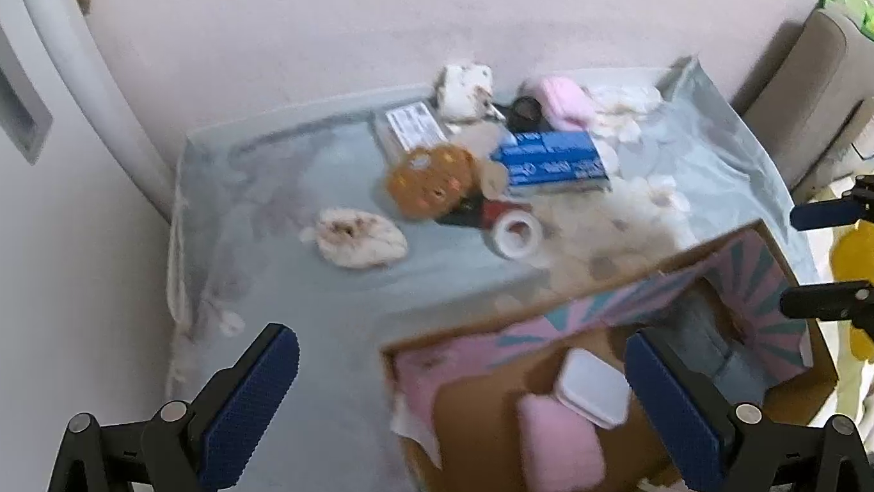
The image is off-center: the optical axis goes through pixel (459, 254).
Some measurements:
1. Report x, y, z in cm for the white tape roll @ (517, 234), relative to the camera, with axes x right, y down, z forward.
(5.1, 0.5, 35.2)
